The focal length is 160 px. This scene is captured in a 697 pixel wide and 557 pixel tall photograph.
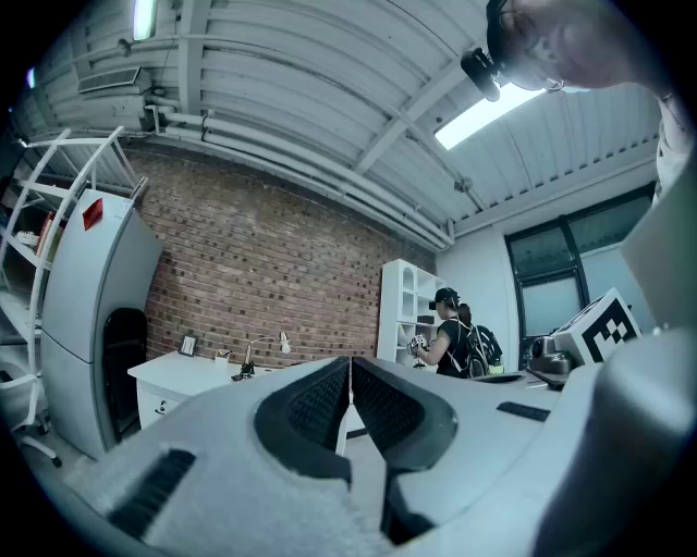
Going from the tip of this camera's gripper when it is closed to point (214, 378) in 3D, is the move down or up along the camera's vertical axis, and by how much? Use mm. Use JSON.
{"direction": "down", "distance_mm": 502}

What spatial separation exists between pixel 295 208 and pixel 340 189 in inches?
20.70

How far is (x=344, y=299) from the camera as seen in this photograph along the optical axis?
1613 mm

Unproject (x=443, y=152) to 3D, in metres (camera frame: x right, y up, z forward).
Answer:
(1.029, 1.359, 1.377)

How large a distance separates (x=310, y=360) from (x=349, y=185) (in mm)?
1731

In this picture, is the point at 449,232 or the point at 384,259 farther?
the point at 449,232

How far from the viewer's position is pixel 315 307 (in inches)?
56.82

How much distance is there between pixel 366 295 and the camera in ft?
5.76

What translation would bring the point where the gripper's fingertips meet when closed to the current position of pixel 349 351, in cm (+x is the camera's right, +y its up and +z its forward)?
(-0.4, -66.6, 140.2)

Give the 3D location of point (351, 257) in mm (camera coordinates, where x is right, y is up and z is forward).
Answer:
(27, 224, 1761)

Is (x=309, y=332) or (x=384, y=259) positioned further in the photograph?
(x=384, y=259)

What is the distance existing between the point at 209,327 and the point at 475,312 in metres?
2.97

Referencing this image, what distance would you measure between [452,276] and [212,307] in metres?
2.99

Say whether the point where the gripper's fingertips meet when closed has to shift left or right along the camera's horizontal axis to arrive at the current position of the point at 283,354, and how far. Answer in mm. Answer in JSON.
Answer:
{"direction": "left", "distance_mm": 536}

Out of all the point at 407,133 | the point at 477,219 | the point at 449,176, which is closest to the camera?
the point at 407,133

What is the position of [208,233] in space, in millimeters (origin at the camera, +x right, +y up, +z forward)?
(-1150, 368, 1086)

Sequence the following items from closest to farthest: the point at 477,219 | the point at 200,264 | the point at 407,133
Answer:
the point at 200,264
the point at 407,133
the point at 477,219

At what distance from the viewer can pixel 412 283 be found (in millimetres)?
1737

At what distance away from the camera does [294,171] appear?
1421 millimetres

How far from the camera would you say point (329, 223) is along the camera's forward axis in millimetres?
1712

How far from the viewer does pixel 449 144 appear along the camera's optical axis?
0.98 meters

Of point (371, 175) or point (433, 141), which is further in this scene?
point (371, 175)

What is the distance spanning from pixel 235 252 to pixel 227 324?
574mm

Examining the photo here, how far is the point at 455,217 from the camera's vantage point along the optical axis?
7.443 feet

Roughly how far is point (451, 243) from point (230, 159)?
303.7 centimetres

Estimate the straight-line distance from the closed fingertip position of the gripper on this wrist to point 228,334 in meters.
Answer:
1.35

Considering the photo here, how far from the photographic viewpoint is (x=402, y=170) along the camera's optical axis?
1.69m
